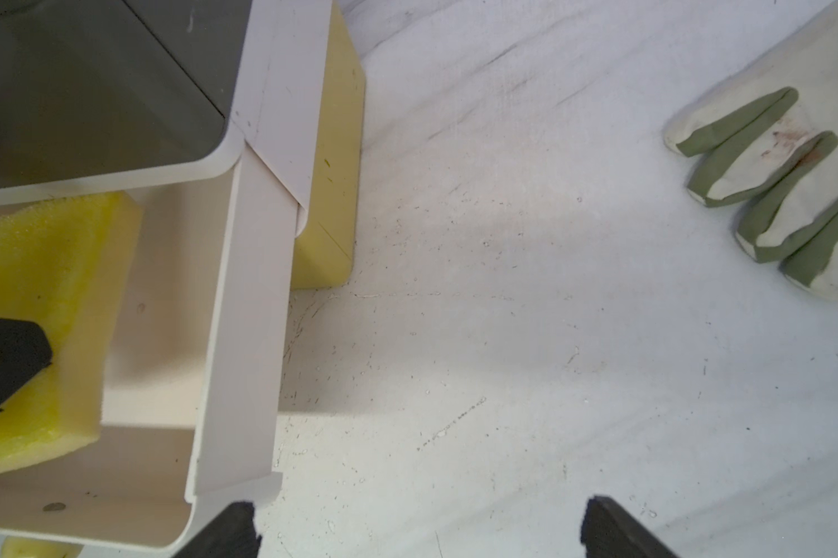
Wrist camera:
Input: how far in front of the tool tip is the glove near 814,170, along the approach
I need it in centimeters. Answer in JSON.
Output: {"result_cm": 18.4}
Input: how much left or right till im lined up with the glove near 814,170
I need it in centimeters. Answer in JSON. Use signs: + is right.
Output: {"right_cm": 24.7}
